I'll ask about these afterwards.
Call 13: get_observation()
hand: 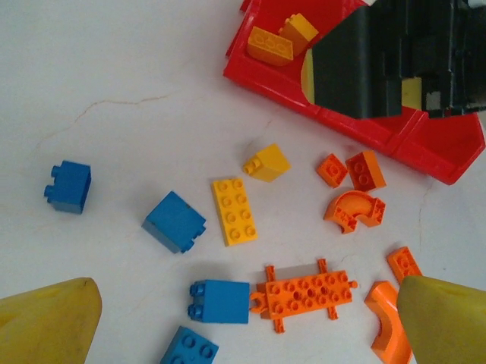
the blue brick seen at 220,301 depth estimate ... 231 mm
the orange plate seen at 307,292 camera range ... 283 mm
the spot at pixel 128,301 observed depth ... 233 mm
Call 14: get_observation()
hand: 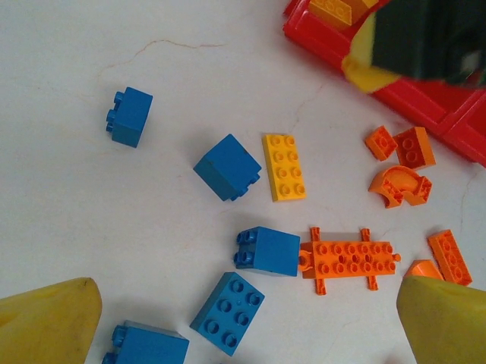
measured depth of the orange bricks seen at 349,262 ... 268 mm
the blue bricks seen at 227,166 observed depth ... 229 mm
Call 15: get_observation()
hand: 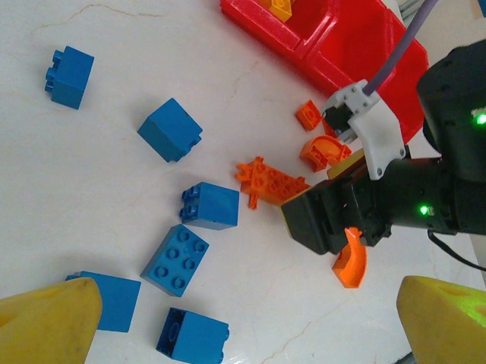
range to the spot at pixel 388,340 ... 383 mm
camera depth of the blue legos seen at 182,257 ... 234 mm
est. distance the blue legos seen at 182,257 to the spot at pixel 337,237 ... 131 mm
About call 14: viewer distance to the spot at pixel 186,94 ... 267 mm
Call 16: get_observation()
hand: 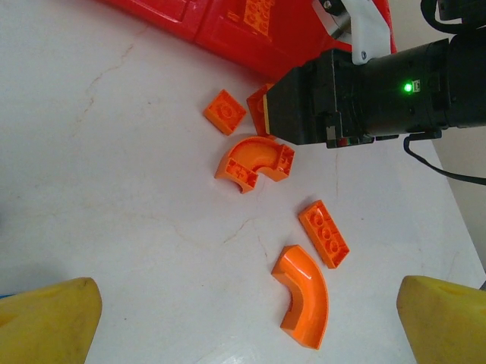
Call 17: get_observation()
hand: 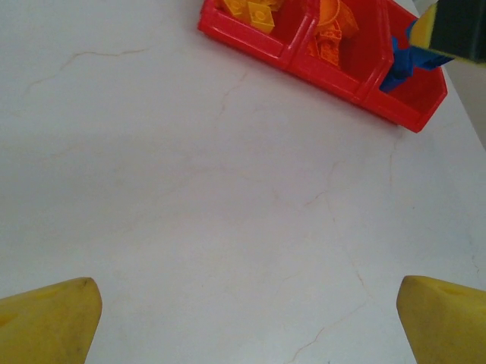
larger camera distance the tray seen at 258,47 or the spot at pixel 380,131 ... the spot at pixel 380,131
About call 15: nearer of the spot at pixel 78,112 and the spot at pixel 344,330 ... the spot at pixel 78,112
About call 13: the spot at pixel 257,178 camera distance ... 318 mm
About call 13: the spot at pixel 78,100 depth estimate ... 270 mm
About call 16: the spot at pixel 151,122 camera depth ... 242 mm
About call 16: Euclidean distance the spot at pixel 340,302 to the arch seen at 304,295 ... 69 mm
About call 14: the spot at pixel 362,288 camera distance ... 289 mm
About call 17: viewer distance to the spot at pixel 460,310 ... 67 mm
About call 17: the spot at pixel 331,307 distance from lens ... 321 mm
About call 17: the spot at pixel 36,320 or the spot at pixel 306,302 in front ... the spot at pixel 36,320
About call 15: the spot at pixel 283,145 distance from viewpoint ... 363 mm
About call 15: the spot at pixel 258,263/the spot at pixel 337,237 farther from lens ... the spot at pixel 258,263
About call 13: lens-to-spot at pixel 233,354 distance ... 251 mm
